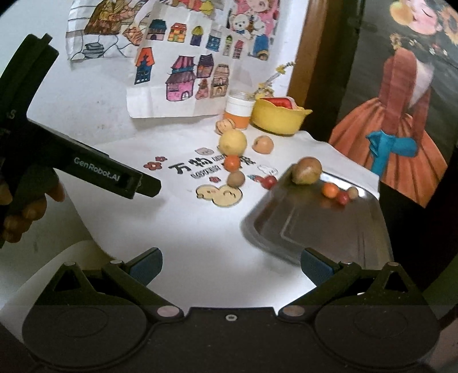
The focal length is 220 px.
> Which of the brown avocado or the brown kiwi-like fruit at (236, 179) would throw a shadow covering less area if both stood equally far from a single light?
The brown kiwi-like fruit.
> If the hand sits mid-frame, which side of it, right or left, has more room to spare because of the steel tray at (315, 229)?
Left.
> Hauling the lemon over to the brown avocado, which side of the lemon is the trailing side, left or right?
Left.
> A bar sliding in from the left side of the image would reach which one last, the brown kiwi-like fruit at (236, 179) or the brown avocado?
The brown avocado.
